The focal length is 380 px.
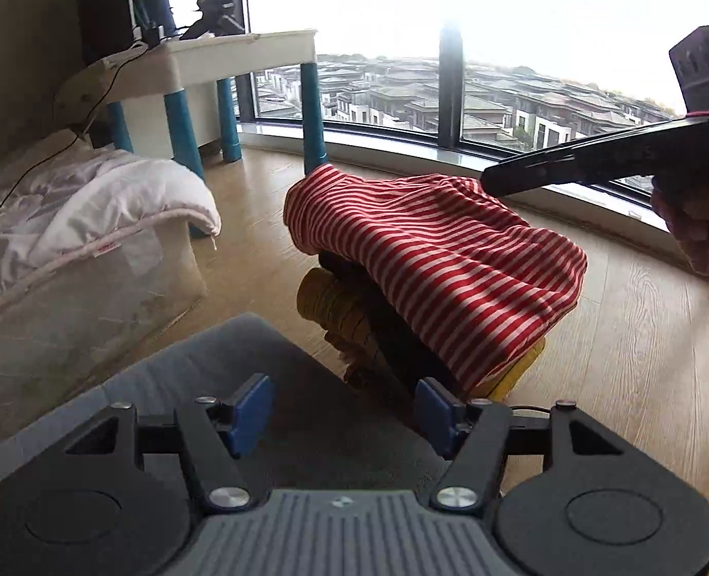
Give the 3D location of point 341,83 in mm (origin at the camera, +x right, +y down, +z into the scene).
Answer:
(-42, -691, 1175)

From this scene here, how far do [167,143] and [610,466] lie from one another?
1.221 metres

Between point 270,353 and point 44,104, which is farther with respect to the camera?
point 44,104

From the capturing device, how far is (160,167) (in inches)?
19.45

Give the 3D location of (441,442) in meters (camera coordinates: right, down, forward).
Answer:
(0.025, 0.045, 0.104)

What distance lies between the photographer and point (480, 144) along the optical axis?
102.5 cm

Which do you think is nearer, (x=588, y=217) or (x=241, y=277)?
(x=241, y=277)

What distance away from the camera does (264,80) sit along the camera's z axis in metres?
1.436

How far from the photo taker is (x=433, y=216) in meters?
0.355

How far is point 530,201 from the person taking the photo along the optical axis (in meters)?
0.879

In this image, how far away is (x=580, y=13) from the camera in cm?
65.5

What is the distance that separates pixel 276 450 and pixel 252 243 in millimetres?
545

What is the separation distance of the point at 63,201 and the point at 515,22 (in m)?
1.059

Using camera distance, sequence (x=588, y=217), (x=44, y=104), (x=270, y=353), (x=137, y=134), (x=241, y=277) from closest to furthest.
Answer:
(x=270, y=353)
(x=241, y=277)
(x=588, y=217)
(x=137, y=134)
(x=44, y=104)

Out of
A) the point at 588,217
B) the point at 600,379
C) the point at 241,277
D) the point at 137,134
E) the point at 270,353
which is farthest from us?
the point at 137,134

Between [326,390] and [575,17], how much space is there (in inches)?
40.36

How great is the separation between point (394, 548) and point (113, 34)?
1.795 m

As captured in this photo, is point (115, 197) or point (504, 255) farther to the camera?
point (115, 197)

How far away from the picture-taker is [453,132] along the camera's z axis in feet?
3.360

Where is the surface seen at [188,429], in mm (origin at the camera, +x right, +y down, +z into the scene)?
(-40, 34, 82)

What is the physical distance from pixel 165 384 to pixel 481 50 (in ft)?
3.483

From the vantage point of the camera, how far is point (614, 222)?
2.494 ft

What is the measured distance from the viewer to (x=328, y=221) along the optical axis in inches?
13.17
